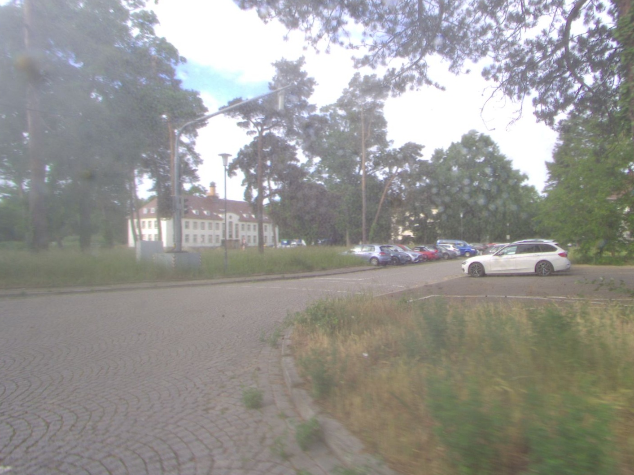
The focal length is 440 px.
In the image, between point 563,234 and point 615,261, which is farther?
point 563,234

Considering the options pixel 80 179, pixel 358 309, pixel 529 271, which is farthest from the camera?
pixel 80 179

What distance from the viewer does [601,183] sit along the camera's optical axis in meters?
26.9

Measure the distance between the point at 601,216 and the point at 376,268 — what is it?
12.8 m

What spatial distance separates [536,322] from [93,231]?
1157 inches

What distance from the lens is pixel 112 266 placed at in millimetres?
18708

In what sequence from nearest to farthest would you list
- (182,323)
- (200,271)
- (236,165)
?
(182,323)
(200,271)
(236,165)

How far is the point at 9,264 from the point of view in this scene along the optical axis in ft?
57.9

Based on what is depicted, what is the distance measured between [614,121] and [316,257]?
20.4m

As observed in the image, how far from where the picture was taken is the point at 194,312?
9.92m

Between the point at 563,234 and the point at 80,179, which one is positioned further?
the point at 563,234

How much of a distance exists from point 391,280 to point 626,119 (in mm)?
13024

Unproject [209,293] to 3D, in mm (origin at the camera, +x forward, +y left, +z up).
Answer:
(14011, 3280, -1657)

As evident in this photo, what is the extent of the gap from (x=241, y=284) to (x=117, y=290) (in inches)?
161

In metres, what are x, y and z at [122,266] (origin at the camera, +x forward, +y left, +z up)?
(18.77, 7.82, -1.13)

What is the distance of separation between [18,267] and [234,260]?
8699mm

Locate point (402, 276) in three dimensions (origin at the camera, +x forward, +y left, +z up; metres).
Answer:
(20.13, -3.97, -1.75)

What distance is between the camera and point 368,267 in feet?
86.8

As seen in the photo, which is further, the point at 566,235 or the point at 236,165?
the point at 236,165

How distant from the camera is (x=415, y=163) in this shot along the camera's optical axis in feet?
256

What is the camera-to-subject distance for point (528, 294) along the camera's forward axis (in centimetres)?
1169

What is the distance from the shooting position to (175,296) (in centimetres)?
1307

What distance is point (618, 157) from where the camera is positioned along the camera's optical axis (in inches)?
860
